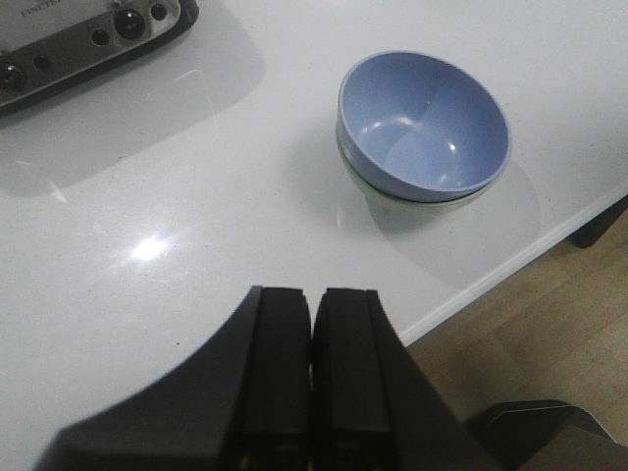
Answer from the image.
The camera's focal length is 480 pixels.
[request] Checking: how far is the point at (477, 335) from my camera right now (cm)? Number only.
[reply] 114.5
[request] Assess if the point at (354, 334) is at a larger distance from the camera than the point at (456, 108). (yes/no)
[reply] No.
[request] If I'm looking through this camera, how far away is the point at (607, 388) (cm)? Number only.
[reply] 107.6
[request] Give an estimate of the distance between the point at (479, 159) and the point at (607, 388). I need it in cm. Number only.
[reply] 96.9
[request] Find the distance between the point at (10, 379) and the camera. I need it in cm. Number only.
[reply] 35.3
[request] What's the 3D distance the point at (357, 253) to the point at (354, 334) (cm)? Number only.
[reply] 29.3
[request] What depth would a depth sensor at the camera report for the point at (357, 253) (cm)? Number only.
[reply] 38.7
